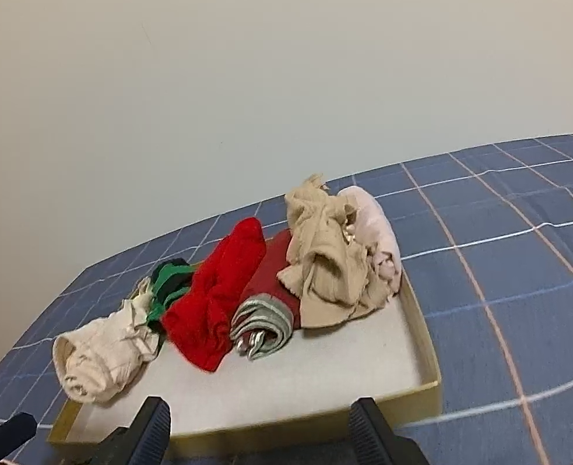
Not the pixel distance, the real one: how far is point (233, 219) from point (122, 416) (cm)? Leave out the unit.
43.9
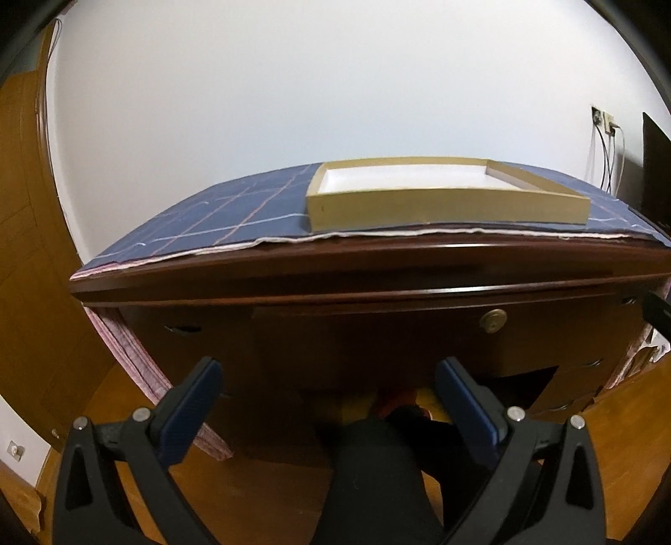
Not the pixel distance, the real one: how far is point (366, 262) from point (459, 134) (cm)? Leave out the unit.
77.5
